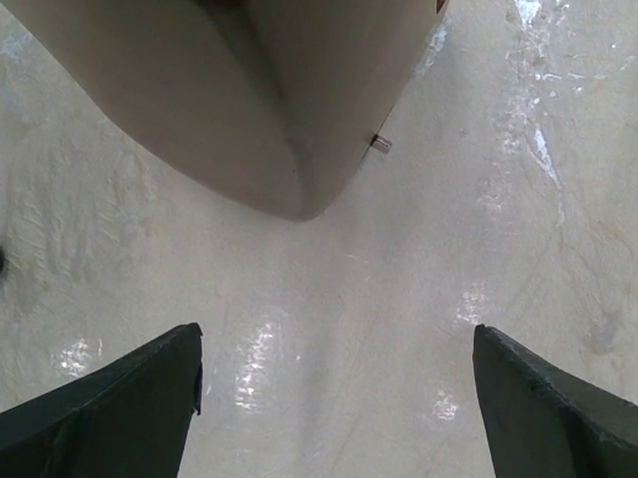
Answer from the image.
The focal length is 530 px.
**Question:** Of the two, point column 495, row 377 and point column 52, row 321, which is closest to the camera?
**Answer:** Point column 495, row 377

**Question:** Of the two, point column 85, row 413 and point column 341, row 452, which is closest to the camera?
**Answer:** Point column 85, row 413

**Question:** Give the depth of point column 516, row 161 relative to the camera. (Unit: mm)
**Answer:** 232 mm

**Question:** Is point column 12, row 392 less than 100 mm away from where the picture was taken?
**Answer:** No

**Question:** How far apart are point column 57, row 178 and point column 341, row 452 in real space, point to point in mm?
**Answer:** 176 mm

**Question:** Quick one: depth of point column 57, row 178 in mm?
**Answer:** 234 mm

